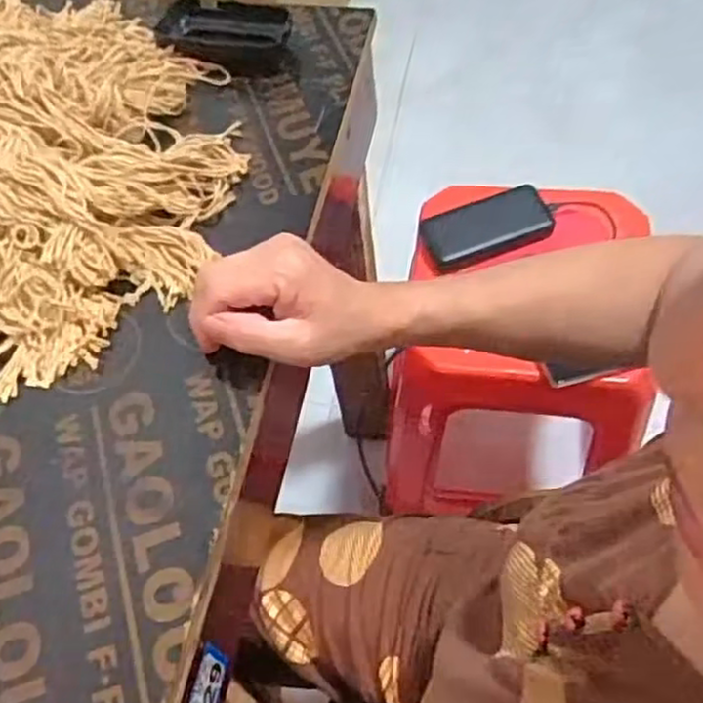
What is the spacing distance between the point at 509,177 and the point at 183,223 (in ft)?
5.818

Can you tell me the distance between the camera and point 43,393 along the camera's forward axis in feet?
1.476

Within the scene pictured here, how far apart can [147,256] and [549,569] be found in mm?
321

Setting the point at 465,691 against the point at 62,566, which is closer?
the point at 465,691

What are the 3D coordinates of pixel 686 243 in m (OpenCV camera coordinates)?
(0.218, -0.070, 0.469)

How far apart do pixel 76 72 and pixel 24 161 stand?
0.312ft

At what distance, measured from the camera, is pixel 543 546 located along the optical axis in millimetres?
352

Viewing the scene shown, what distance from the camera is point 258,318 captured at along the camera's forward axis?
417 mm

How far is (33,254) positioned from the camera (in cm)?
46.8

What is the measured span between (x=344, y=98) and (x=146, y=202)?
183mm

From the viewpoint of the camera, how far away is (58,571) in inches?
15.49

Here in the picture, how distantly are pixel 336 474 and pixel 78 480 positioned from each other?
88.2cm

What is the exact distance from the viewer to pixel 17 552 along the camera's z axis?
15.72 inches

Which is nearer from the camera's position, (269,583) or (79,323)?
(79,323)

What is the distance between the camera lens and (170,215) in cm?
50.4

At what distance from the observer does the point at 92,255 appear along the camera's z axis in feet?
1.533

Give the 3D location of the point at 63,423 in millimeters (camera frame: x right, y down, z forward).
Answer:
(-176, 44, 440)

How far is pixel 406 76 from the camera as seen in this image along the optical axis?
187.5 cm

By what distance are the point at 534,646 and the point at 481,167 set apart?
1.893m

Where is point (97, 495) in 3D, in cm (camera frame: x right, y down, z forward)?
(-14.7, 8.3, 41.6)

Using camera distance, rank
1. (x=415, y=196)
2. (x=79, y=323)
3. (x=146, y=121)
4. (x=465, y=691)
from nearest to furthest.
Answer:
(x=465, y=691) < (x=79, y=323) < (x=146, y=121) < (x=415, y=196)

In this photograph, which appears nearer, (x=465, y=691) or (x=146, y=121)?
(x=465, y=691)

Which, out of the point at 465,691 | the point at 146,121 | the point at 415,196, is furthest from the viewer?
the point at 415,196
